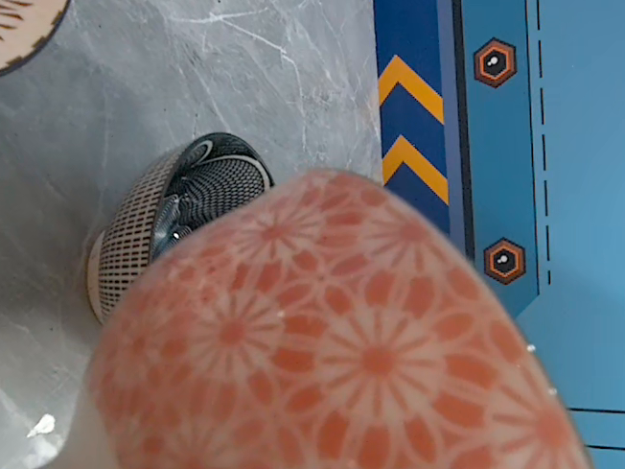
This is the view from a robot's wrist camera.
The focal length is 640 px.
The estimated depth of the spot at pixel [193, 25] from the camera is 14.0 inches.
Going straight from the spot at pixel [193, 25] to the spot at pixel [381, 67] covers 16.0 inches.
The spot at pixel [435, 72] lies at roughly 27.9 inches from the camera.
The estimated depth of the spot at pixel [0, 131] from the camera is 9.2 inches.
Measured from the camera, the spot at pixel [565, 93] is 25.9 inches away.
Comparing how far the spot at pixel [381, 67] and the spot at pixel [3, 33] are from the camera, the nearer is the spot at pixel [3, 33].
